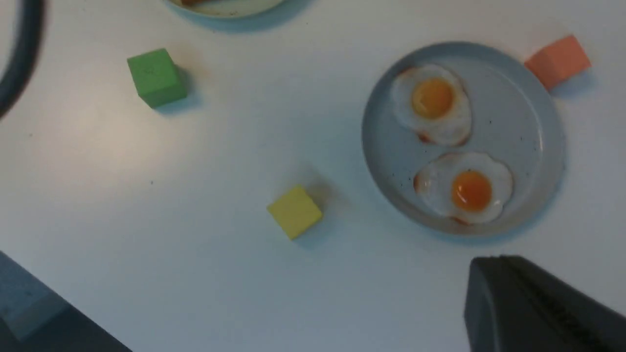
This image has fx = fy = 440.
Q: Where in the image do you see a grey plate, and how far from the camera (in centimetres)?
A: (528, 122), 46.0 cm
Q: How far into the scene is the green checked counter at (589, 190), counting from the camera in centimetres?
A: I'd need a view that shows the green checked counter, and this one doesn't.
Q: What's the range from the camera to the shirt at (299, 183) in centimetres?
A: I don't see any shirt in this image.
